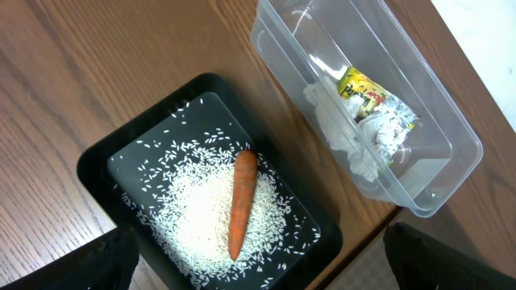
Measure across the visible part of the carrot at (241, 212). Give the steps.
Actual size ≈ 12.9 cm
Opposite edges: (237, 257), (247, 150)
Size in the image = √((247 − 237)² + (257 − 150)²) = 107 px
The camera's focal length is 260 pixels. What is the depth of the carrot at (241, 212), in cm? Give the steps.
Depth = focal length × actual size / size in the image = 260 × 12.9 / 107 = 31.3 cm
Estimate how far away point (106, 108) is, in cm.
30.9
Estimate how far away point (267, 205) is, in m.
0.338
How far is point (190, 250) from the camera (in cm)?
31.1
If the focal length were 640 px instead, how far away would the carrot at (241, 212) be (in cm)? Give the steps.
Depth = focal length × actual size / size in the image = 640 × 12.9 / 107 = 77.2 cm
